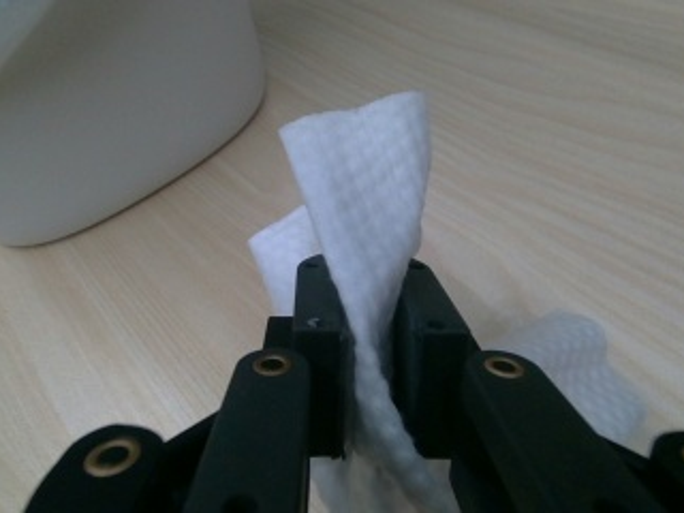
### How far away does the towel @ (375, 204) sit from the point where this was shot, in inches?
approx. 4 inches

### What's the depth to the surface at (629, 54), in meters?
approx. 0.23 meters

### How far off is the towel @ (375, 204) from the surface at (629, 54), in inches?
approx. 8 inches

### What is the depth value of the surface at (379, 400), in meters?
approx. 0.08 meters

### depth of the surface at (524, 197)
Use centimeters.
approx. 20 centimeters

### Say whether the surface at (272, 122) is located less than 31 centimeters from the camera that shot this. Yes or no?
yes

